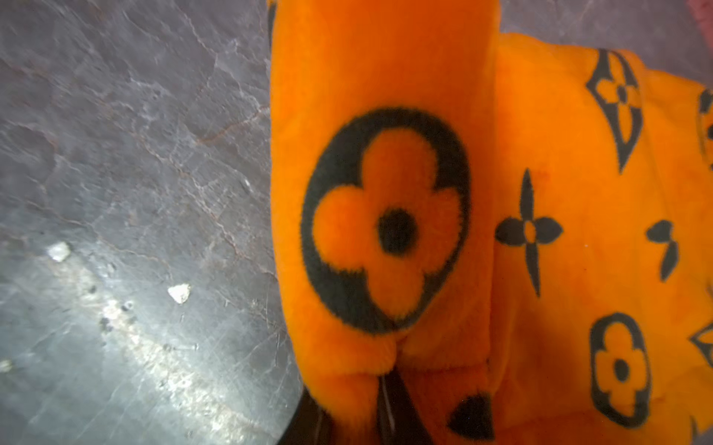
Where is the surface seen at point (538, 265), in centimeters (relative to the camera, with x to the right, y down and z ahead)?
(10.0, 2.3, 13.4)

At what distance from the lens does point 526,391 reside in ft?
0.440

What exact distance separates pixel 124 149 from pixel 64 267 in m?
0.052

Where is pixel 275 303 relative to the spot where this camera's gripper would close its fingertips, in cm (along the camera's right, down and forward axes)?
(-3.9, -1.1, 3.1)

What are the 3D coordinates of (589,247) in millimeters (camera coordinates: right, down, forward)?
(138, 15, 145)

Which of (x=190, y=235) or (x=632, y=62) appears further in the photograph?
(x=632, y=62)

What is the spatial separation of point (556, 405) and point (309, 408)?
14.9cm

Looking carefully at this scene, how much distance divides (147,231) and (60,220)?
0.105 feet

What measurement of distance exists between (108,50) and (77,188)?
0.198ft

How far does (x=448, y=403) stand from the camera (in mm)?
79

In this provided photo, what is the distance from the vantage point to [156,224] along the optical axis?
0.115 m

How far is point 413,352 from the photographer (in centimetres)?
7.6

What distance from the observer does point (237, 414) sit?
11.9cm

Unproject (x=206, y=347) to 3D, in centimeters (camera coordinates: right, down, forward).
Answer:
(-6.8, 5.6, 11.7)

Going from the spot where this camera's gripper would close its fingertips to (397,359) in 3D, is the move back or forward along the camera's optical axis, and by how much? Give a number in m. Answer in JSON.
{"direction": "back", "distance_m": 0.020}

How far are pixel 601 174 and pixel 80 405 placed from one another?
277 millimetres

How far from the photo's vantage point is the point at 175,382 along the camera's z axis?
0.371 feet

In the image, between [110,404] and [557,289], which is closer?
[110,404]

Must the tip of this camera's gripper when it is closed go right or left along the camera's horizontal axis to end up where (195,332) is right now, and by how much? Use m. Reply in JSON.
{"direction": "left", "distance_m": 0.074}

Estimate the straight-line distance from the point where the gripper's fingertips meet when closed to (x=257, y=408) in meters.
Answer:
0.064

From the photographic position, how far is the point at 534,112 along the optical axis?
0.131m

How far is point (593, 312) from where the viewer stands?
0.143 m

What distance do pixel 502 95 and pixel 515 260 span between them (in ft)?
0.260

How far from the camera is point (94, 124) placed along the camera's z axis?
0.110 metres

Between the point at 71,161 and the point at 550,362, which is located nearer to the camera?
the point at 71,161
